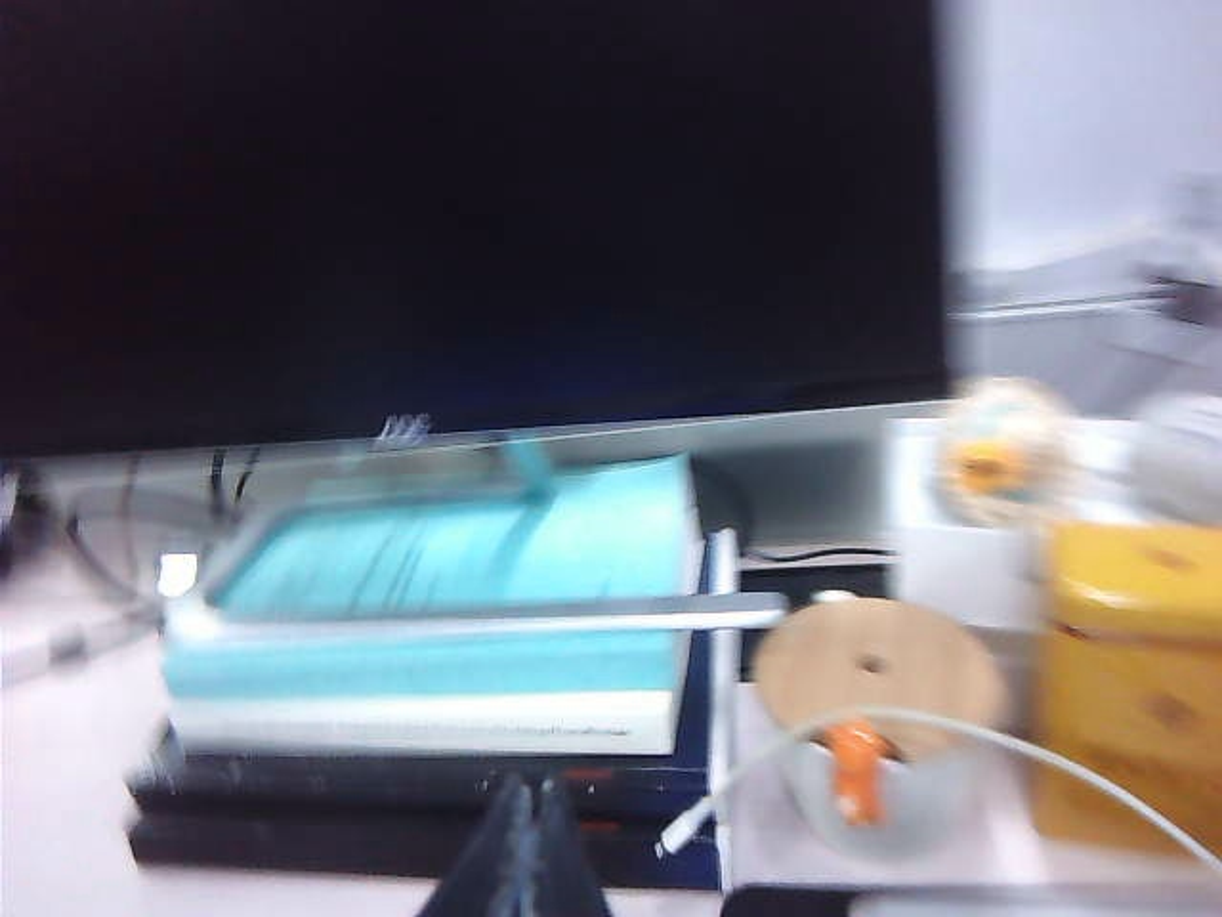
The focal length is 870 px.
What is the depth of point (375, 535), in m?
0.504
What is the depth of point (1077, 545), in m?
0.358
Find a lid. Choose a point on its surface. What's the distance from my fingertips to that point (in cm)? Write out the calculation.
Where the fingertips would meet: pixel (540, 793), depth ≈ 9.6 cm
Lid: pixel (854, 650), depth ≈ 39.4 cm
Ahead = object depth - fingertip depth = 39.4 - 9.6 = 29.8 cm
Right of the fingertips ≈ 11.4 cm
Down from the fingertips ≈ 5.1 cm
Distance = √(ahead² + right² + down²) = √(29.8² + 11.4² + 5.1²) = 32.3 cm
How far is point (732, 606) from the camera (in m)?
0.405
